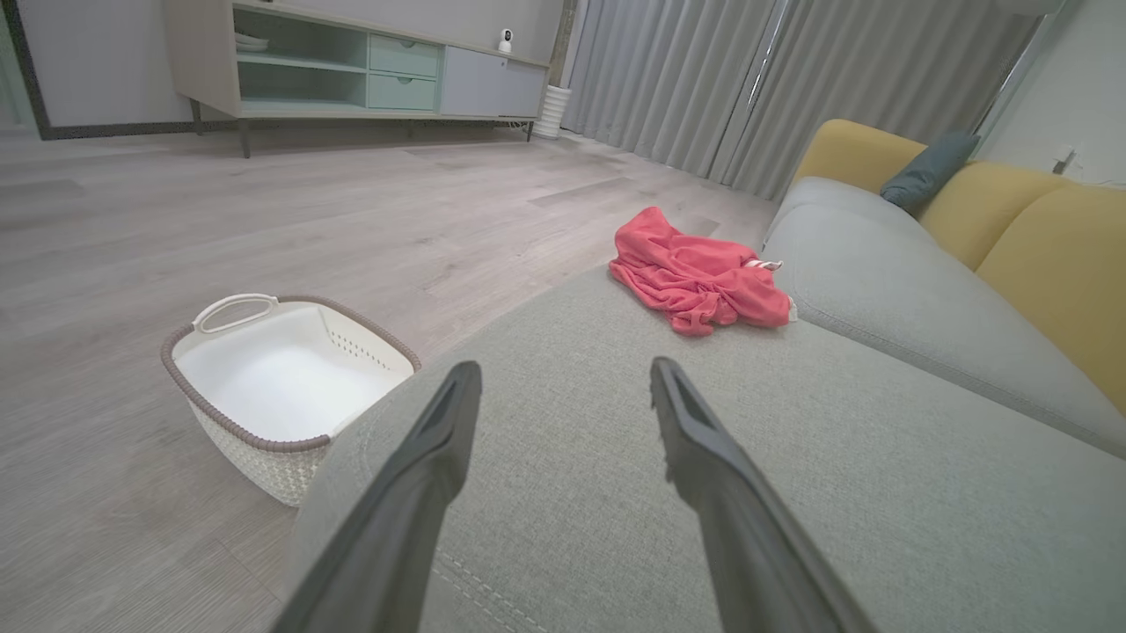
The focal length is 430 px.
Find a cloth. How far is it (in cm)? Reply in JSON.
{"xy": [682, 271], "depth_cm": 47.3}
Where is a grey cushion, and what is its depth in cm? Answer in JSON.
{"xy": [960, 508], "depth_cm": 27.5}
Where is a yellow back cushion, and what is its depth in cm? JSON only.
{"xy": [990, 190], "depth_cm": 150.0}
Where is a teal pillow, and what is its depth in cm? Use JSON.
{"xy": [932, 168], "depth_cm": 198.7}
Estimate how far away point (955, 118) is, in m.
2.812
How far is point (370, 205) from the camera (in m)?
1.465
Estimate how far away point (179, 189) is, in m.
1.249
